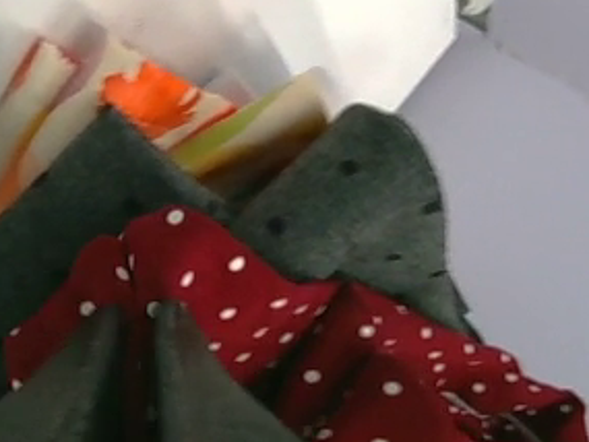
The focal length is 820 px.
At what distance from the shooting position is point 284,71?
0.289 metres

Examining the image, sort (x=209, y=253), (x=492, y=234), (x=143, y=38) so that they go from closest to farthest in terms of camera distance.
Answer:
(x=209, y=253), (x=143, y=38), (x=492, y=234)

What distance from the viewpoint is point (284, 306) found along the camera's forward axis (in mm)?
177

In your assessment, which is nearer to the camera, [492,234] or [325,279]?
[325,279]

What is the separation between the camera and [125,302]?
0.482 feet

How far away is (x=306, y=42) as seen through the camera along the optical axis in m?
0.291

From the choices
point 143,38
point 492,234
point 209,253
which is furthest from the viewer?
point 492,234

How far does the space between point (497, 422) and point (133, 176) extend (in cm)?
15.6

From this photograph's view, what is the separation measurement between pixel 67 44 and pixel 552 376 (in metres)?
0.327

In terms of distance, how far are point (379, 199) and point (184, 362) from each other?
88 mm

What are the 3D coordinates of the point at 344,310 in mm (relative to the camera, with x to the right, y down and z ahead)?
(11, 20, 194)

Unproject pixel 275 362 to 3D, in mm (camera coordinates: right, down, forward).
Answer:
(-4, 32, 188)

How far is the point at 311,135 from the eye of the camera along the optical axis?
20.8 centimetres

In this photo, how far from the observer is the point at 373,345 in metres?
0.198

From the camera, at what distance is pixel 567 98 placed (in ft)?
1.532

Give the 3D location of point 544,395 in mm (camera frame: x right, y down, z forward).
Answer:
(78, 55, 276)

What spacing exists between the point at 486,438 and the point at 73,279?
0.157 metres

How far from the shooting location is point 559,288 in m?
0.445

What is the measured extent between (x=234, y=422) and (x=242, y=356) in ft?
0.281

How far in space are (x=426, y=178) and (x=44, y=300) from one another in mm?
88

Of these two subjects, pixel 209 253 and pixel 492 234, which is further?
pixel 492 234

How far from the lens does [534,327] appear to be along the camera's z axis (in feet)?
1.452
